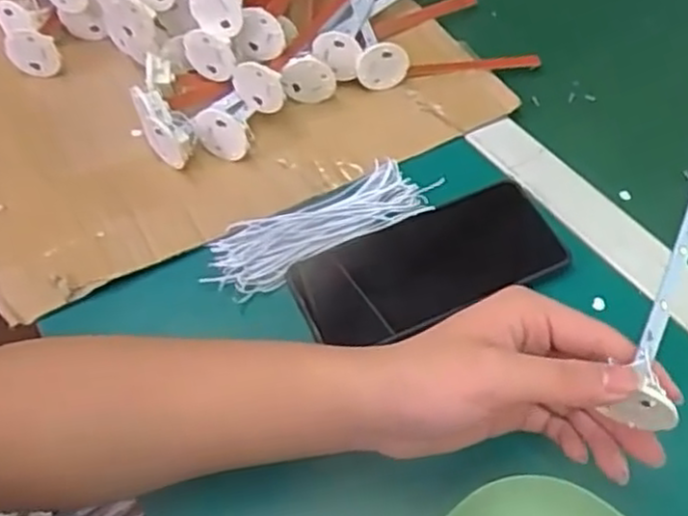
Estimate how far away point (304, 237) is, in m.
0.473
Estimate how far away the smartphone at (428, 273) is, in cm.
46.7
